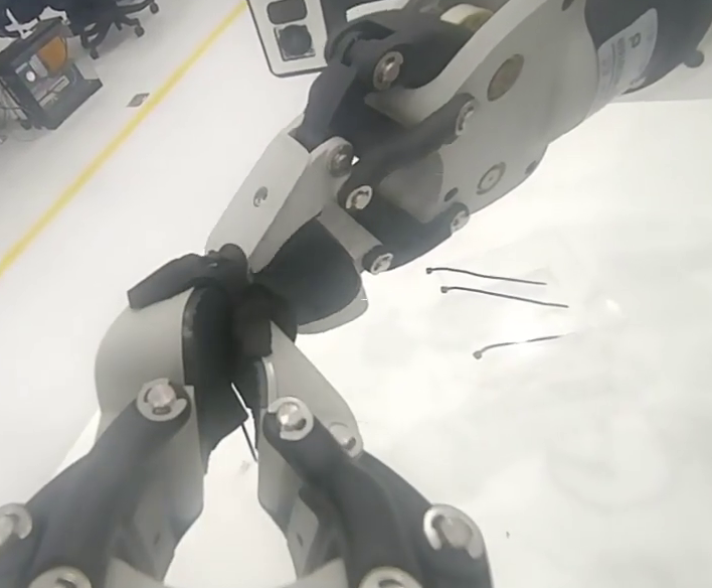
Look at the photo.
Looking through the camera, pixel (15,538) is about six centimetres away.
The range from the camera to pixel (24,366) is one hundred twenty-nine centimetres.
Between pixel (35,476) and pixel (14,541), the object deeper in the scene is pixel (35,476).
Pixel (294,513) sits eight centimetres from the camera.
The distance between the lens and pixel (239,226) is fourteen centimetres.
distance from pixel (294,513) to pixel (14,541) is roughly five centimetres
